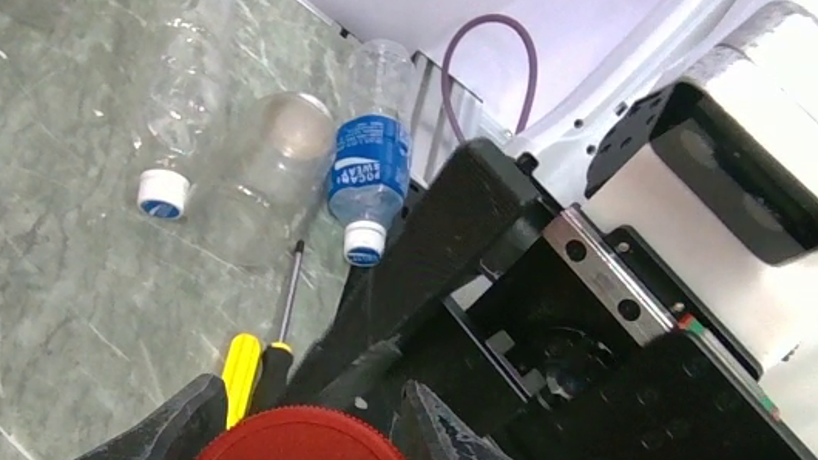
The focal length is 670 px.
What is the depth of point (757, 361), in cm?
16.3
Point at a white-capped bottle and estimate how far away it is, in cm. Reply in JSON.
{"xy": [182, 98], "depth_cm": 42.8}
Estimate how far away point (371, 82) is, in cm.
57.2
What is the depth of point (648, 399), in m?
0.165
